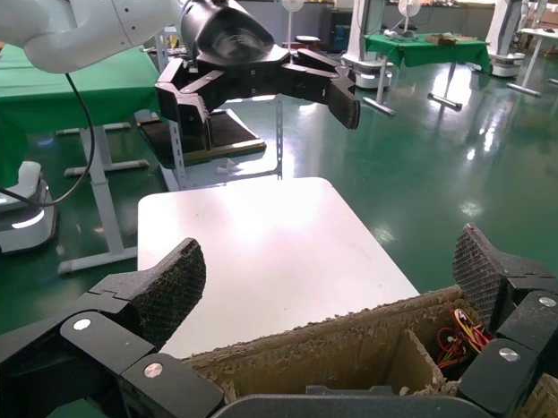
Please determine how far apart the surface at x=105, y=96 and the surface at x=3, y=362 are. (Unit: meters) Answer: 1.44
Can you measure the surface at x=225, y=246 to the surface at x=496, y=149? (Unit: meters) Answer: 2.62
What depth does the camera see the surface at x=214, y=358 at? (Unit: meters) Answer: 0.40
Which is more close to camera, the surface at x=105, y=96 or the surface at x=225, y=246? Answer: surface at x=225, y=246
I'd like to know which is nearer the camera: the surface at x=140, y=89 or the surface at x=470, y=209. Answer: surface at x=140, y=89
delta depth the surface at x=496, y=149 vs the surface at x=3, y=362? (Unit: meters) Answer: 2.75
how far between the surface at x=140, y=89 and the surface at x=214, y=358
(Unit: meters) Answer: 1.21
